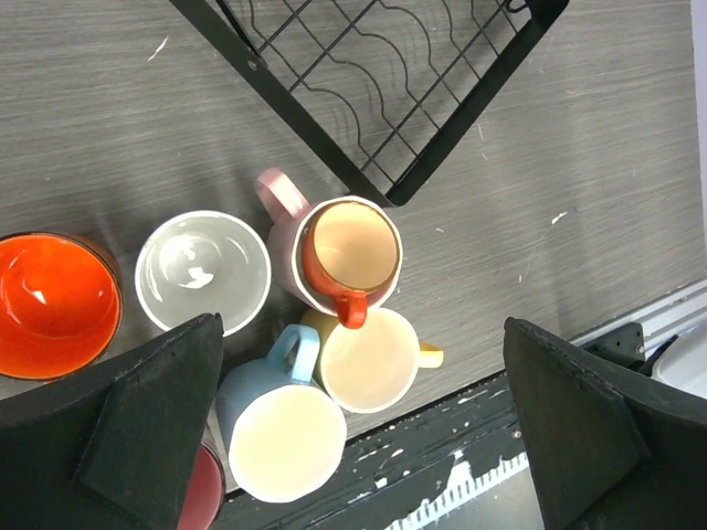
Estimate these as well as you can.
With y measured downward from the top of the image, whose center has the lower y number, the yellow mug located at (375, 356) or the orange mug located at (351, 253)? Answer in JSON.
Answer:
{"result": "the orange mug"}
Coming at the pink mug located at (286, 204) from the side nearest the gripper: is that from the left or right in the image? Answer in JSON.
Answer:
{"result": "right"}
